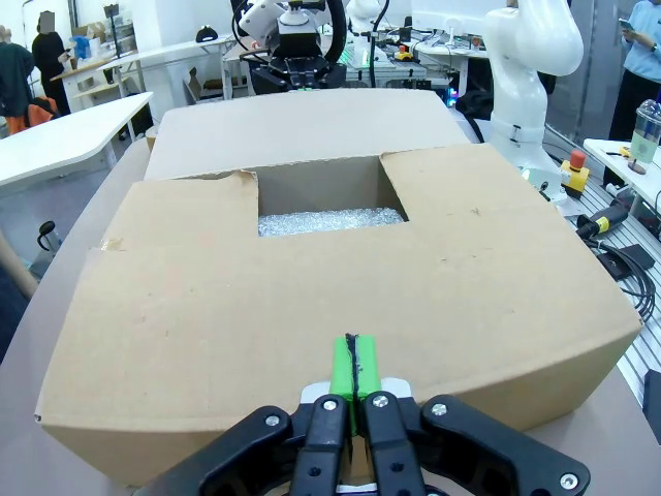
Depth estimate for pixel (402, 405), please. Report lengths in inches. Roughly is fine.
4 in.

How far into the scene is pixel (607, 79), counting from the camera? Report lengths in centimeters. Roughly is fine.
229 cm.

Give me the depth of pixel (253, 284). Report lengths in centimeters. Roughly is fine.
21 cm.

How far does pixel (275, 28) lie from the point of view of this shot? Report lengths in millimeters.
464 mm.

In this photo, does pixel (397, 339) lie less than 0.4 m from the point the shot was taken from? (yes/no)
Yes.

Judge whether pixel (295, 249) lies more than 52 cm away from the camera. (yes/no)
No.

